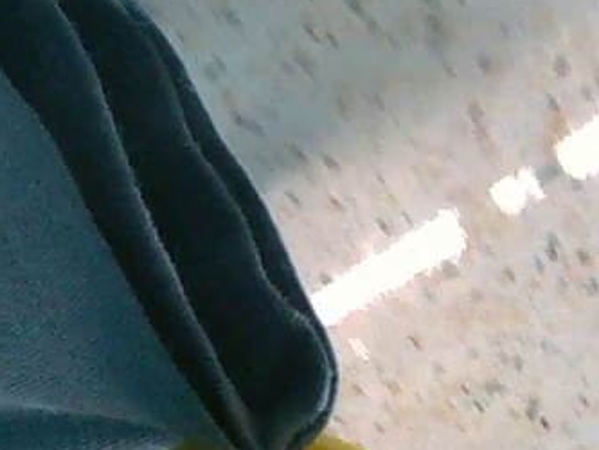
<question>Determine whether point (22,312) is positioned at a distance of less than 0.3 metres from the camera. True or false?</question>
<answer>true</answer>
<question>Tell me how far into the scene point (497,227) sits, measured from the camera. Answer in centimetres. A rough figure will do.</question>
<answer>12 centimetres</answer>
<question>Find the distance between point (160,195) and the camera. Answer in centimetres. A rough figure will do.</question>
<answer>12 centimetres</answer>
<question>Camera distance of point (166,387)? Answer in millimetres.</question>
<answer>119 millimetres</answer>
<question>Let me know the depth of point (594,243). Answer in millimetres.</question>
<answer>124 millimetres</answer>
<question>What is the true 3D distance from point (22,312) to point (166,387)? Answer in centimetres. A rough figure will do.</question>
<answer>3 centimetres</answer>
